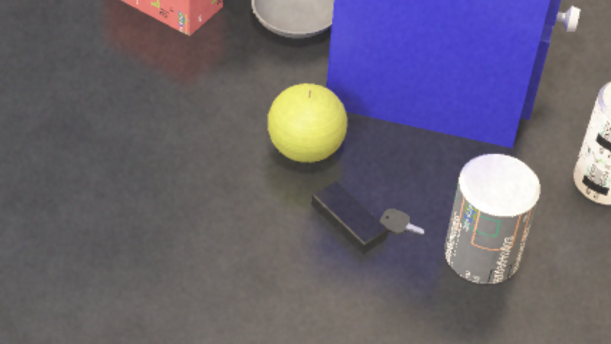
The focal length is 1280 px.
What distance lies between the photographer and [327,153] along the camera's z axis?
4.185 ft

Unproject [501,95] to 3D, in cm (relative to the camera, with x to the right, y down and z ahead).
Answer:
(19.7, -7.7, 128.3)

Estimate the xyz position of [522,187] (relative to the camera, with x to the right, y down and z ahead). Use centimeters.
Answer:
(19.6, 1.4, 115.2)

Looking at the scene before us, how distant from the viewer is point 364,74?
51.50 inches

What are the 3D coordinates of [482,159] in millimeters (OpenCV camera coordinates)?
(163, -12, 1173)

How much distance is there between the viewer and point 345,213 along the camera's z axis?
4.073 feet

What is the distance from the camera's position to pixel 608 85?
1.228m

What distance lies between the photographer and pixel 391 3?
123.0 centimetres

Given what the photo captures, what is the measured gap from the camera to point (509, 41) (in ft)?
4.027

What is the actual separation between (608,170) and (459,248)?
17.8 centimetres

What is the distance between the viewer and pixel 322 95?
1268 mm

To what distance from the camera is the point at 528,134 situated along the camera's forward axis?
53.05 inches

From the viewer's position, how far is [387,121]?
134.9cm
